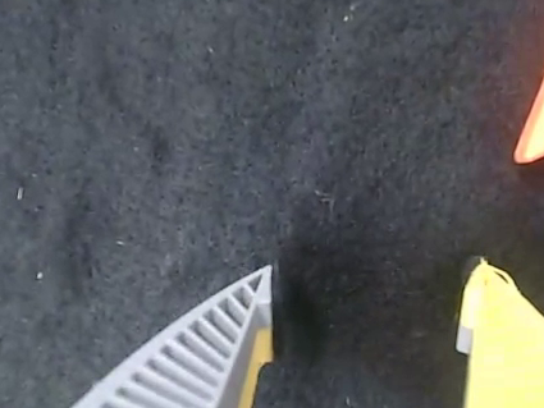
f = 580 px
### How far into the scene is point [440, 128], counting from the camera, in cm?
11.7 centimetres

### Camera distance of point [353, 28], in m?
0.118 metres

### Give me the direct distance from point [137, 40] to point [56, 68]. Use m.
0.019 metres

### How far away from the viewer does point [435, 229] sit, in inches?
4.7 inches

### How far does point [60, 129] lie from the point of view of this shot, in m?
0.131 metres

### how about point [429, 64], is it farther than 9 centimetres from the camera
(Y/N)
Y

